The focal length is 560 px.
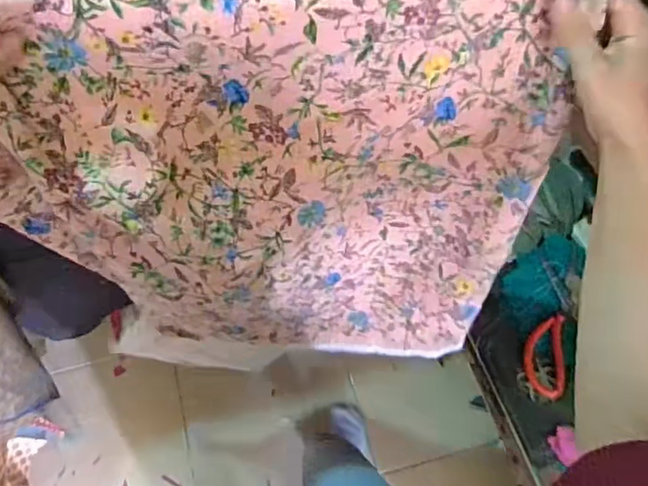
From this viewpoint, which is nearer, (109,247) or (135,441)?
(109,247)

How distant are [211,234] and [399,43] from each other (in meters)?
0.206

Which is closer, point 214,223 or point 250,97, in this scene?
point 250,97

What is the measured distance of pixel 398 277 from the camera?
0.634 metres

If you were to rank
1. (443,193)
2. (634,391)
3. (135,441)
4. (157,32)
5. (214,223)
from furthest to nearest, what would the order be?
(135,441) → (443,193) → (214,223) → (634,391) → (157,32)

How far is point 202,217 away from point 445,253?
0.263 m

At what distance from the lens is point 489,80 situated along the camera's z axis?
0.437 metres

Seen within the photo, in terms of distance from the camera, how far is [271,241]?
475 mm

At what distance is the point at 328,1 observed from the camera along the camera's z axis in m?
0.349

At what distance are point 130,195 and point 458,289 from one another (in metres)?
0.358

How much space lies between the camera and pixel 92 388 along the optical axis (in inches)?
49.73

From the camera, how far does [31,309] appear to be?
4.287 ft

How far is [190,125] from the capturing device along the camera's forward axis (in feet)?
1.317

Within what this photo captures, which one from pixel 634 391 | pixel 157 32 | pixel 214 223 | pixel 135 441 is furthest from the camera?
pixel 135 441

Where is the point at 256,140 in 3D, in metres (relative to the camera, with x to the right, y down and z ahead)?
(-0.053, -0.080, 0.428)

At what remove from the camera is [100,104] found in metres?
0.377

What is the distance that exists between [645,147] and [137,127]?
1.137 ft

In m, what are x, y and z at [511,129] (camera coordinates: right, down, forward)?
(0.152, -0.094, 0.466)

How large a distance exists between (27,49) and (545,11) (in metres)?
0.352

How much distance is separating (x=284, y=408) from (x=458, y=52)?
1.045 m

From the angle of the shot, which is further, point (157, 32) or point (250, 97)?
point (250, 97)

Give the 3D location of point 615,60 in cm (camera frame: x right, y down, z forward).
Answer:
(19.0, -12.1, 37.6)

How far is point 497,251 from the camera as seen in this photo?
1.818ft
